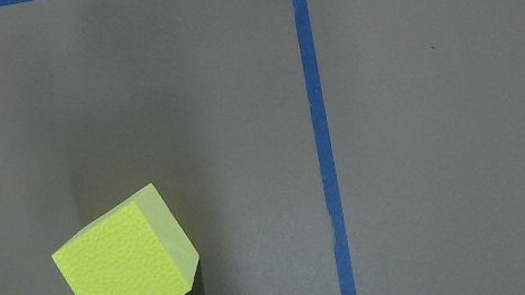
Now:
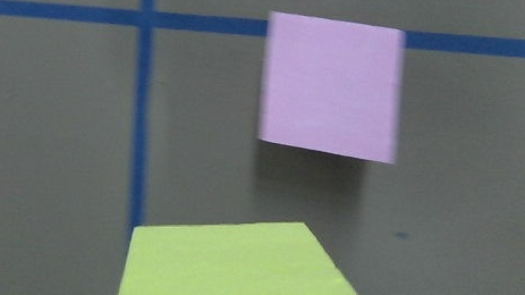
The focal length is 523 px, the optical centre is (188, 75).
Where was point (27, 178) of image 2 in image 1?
out of view
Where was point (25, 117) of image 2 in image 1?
out of view
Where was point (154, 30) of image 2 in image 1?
out of view
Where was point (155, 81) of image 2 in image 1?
out of view
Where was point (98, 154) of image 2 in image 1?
out of view
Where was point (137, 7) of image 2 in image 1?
out of view
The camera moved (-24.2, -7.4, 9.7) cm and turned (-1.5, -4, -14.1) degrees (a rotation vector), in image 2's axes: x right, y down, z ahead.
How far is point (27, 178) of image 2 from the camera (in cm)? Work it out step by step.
Match in image 1: out of view, so can't triangulate
Depth by eye: about 33.8 cm
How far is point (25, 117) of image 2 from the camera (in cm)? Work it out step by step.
Match in image 1: out of view, so can't triangulate
Depth by eye: about 33.9 cm
